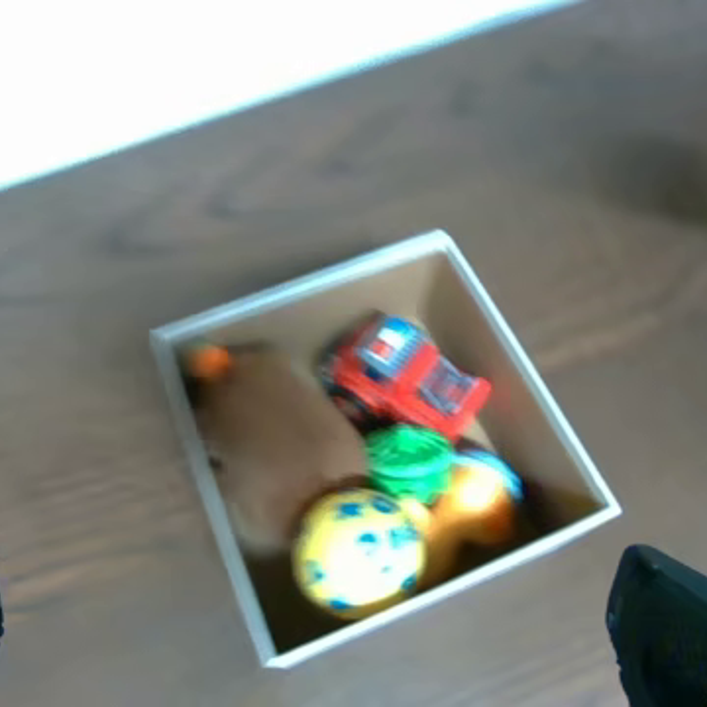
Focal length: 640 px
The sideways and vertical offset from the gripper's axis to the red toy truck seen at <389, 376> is 2 in right and 4 in down.
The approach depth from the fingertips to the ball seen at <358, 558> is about 6 in.
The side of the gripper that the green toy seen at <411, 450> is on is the right.
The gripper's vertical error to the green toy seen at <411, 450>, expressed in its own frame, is 5 in down.
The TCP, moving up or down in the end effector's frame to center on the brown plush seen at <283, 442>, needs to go 5 in down.
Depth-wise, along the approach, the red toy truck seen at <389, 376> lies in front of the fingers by 11 in.
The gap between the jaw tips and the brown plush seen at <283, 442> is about 10 in.
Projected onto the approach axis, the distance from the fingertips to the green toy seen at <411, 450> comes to 9 in.
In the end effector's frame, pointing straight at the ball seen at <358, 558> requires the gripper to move down.
